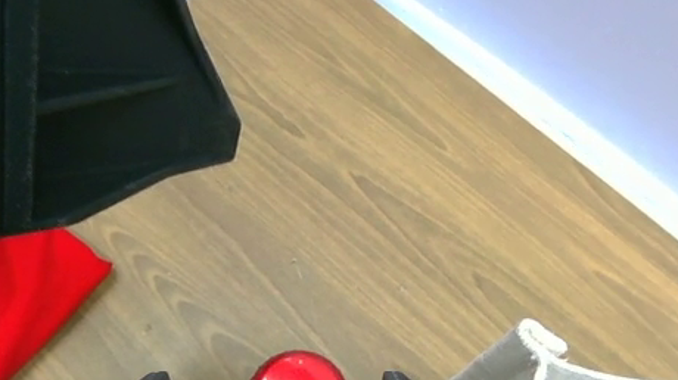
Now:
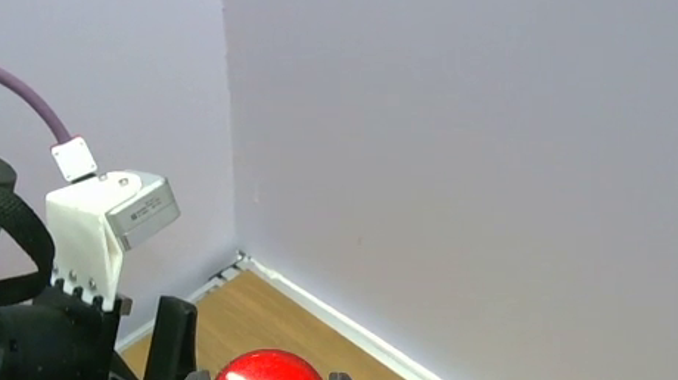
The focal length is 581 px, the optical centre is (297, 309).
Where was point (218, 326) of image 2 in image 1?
[245, 23]
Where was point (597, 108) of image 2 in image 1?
out of view
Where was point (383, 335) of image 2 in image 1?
[493, 44]
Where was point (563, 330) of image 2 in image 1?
out of view
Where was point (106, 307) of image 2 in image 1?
out of view
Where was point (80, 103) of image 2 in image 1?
out of view
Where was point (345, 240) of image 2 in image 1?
out of view
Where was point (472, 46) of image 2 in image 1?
out of view
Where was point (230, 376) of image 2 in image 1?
moved
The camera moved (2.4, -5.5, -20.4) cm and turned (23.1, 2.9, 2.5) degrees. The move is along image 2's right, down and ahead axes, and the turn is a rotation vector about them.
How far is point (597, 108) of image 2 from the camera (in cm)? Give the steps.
Same point in image 1: out of view, so can't triangulate
Depth ≈ 43.0 cm
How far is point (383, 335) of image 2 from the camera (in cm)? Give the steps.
Same point in image 1: (493, 44)
Lens distortion: small
Without the rotation = (493, 44) rotated by (-23.1, -2.9, -2.5) degrees = (439, 290)
Parallax in x = 439 - 383 = 56 px
Pixels from centre = 439 - 297 = 142 px
Depth = (focal length × move right - pixels from centre × move ahead) / parallax = (581 × 2.4 - 142 × (-20.4)) / 56 = (1394.4 - (-2896.8)) / 56 = 4291.2 / 56 = 76.6 cm
